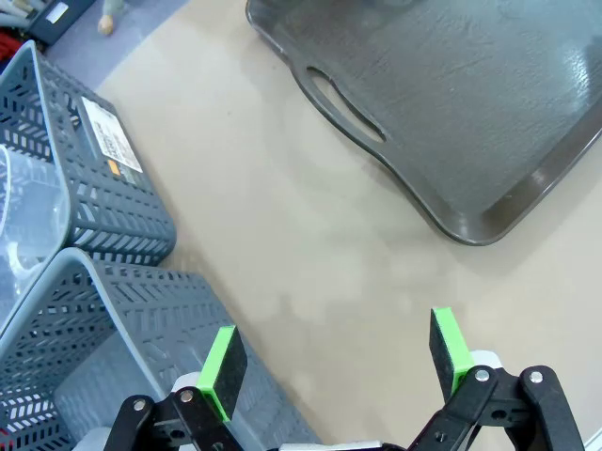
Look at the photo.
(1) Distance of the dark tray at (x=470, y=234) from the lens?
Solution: 203 mm.
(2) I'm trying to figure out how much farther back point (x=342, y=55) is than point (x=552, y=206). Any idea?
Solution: 44 mm.
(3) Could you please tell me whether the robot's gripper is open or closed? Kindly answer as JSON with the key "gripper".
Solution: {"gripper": "open"}
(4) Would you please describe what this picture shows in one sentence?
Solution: A gripper with two fingers is held above a beige surface, with a dark tray at the upper right and grey-blue plastic baskets on the left.
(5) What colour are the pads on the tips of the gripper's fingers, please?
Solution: The fingertip pads are bright green and black.
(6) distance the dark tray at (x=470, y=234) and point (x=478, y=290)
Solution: 48 mm.
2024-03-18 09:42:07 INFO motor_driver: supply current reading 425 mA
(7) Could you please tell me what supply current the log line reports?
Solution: The log line reports a supply current of 425 mA.
